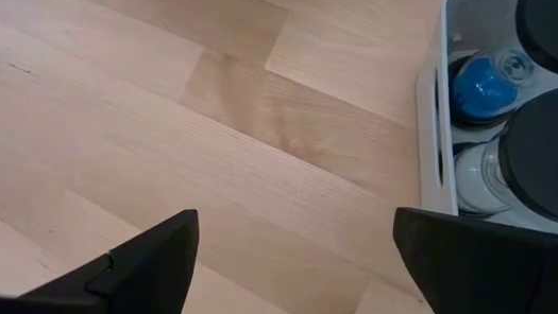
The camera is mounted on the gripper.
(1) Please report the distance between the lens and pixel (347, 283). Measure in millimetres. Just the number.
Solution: 216
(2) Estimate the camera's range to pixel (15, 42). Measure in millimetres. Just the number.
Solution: 282
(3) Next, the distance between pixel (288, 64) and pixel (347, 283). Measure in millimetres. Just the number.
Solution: 151
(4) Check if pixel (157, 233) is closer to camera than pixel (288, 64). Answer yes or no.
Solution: yes
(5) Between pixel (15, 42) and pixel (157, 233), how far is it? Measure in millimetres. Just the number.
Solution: 297
